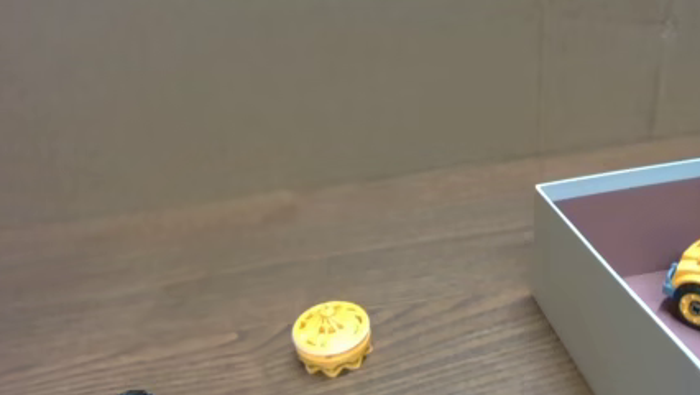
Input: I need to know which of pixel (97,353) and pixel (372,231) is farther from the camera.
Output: pixel (372,231)
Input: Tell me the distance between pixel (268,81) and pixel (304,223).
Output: 15 centimeters
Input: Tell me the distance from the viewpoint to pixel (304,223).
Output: 54 centimeters
